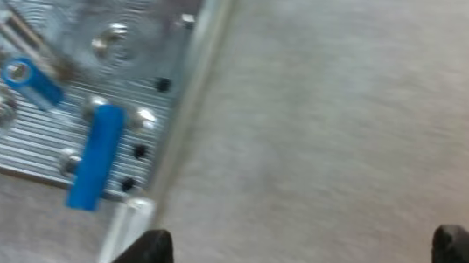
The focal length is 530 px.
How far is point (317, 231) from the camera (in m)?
0.382
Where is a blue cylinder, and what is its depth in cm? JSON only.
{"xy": [23, 76], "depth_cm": 29.7}
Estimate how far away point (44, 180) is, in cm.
33.1
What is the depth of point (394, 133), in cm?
40.3
